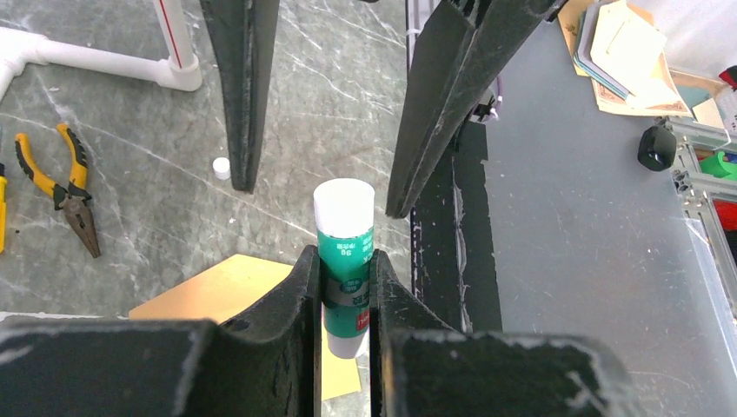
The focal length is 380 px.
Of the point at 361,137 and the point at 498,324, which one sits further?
the point at 361,137

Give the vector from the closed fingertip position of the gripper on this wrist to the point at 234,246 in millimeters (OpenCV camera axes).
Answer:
(-147, 23, 281)

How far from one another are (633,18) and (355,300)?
3.273 ft

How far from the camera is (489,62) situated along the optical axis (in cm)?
10.1

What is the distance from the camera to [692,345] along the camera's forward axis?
21.64 inches

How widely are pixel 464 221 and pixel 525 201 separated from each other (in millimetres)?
116

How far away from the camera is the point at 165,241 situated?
1.355 ft

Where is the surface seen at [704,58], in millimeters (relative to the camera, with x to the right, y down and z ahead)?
(1034, -468, 1141)

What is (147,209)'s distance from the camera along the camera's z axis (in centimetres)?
42.0

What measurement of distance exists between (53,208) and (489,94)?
1.988 feet

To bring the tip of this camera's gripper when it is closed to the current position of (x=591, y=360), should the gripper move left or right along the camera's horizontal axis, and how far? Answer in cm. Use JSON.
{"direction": "right", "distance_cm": 2.6}

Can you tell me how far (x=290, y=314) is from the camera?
0.270ft

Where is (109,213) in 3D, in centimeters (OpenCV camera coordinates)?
(-28.3, 0.3, 40.9)

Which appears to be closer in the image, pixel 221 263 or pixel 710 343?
pixel 221 263

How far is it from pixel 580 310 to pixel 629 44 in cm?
58.4

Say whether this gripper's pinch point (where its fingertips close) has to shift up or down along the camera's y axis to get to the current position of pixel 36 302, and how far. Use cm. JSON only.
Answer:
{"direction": "down", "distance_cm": 7.2}

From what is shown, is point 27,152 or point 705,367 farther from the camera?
point 705,367

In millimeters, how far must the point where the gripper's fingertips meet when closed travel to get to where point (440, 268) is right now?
354

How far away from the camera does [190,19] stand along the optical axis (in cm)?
53.1

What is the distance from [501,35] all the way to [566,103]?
67.1 cm

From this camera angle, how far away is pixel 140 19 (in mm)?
509

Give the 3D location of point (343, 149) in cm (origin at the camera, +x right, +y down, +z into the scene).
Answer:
(-3.3, -8.4, 51.5)

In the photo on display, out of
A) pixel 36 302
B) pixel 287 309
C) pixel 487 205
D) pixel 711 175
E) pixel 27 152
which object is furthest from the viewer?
pixel 711 175

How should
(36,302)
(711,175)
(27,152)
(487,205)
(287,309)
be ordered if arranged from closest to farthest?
(287,309), (36,302), (27,152), (487,205), (711,175)

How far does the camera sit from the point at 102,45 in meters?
0.480

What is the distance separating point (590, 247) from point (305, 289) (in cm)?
58.5

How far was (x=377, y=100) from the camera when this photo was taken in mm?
562
